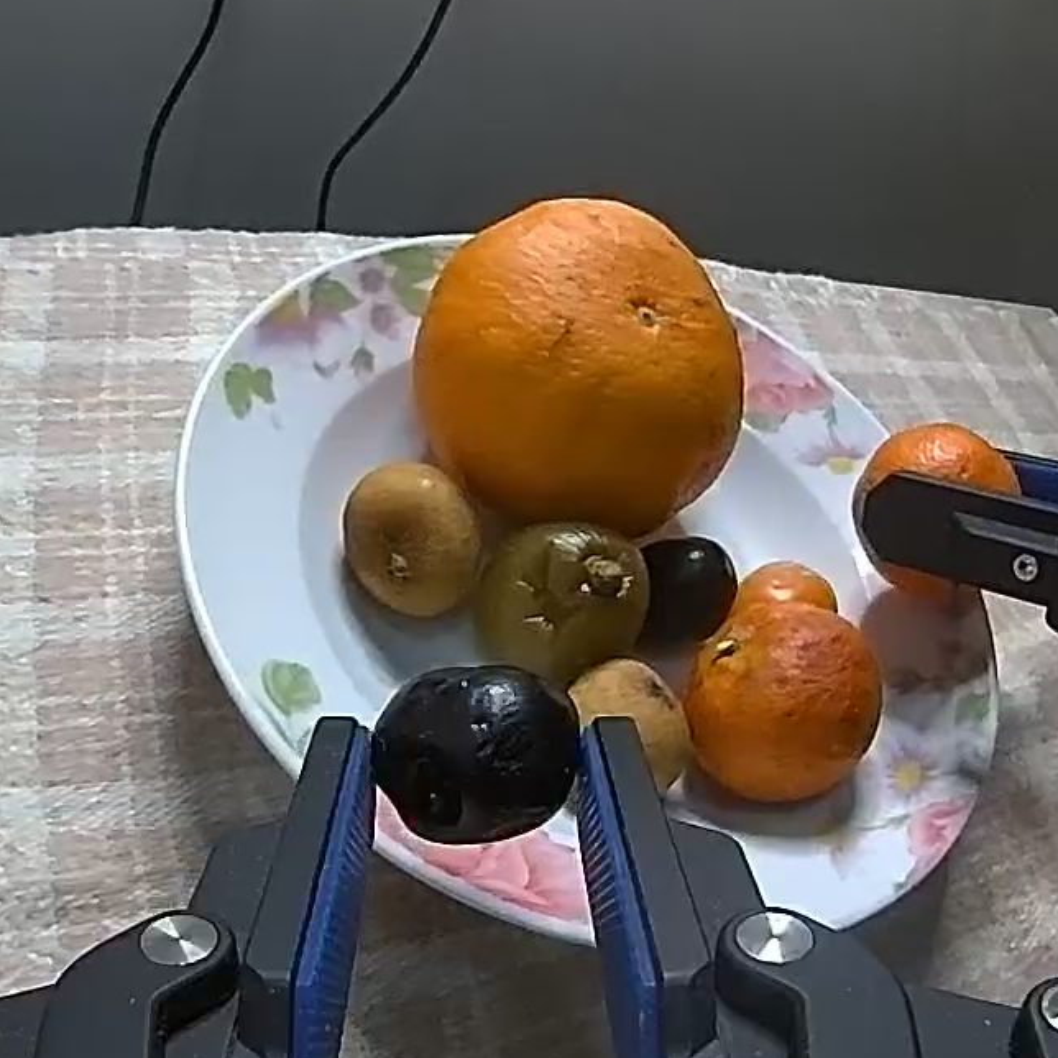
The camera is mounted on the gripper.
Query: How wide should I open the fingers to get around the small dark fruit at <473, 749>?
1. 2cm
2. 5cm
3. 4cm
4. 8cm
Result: 1
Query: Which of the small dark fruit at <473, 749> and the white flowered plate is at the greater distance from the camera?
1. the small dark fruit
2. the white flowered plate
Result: 2
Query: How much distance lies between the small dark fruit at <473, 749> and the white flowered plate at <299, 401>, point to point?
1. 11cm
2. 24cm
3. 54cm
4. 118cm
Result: 1
